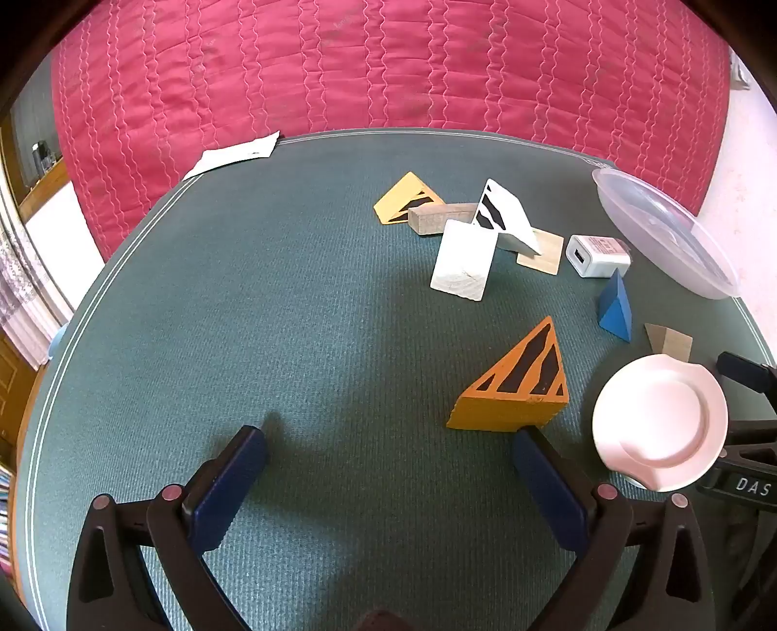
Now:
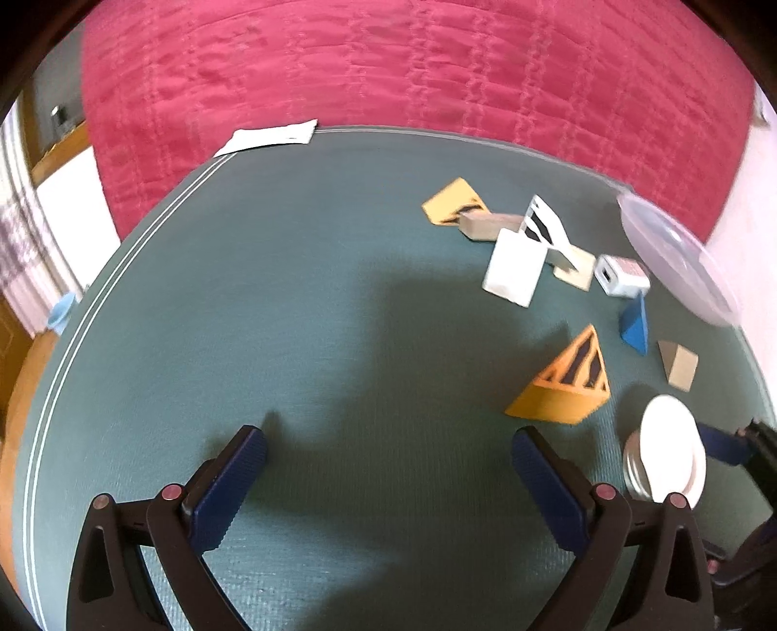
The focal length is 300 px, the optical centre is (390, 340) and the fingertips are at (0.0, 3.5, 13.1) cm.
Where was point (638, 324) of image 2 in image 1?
[616, 307]
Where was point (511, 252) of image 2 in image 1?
[458, 243]
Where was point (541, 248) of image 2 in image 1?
[492, 235]
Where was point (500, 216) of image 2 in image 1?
[453, 207]
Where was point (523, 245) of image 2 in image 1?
[472, 235]
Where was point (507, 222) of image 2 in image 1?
[459, 211]
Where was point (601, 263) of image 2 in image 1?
[572, 244]
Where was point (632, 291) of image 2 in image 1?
[608, 271]
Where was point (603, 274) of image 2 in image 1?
[576, 255]
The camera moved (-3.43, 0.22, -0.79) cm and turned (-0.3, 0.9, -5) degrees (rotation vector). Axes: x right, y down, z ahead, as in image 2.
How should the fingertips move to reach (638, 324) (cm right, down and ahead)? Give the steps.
In image 1: (616, 307)
Lens distortion: too large to triangulate
Depth: about 14.8 cm
Right of the camera: about 16.5 cm
Down from the camera: about -1.1 cm
From the fingertips = (right, down, depth) - fingertips = (16.5, -1.1, 14.8) - (0.0, 3.5, 13.1) = (16.5, -4.6, 1.7) cm
Would closing now pinch that exact spot? no
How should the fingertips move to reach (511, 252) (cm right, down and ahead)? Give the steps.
In image 1: (458, 243)
Lens distortion: too large to triangulate
Depth: about 16.8 cm
Right of the camera: about 7.4 cm
Down from the camera: about -5.4 cm
From the fingertips = (right, down, depth) - fingertips = (7.4, -5.4, 16.8) - (0.0, 3.5, 13.1) = (7.4, -8.9, 3.7) cm
Would closing now pinch that exact spot? no
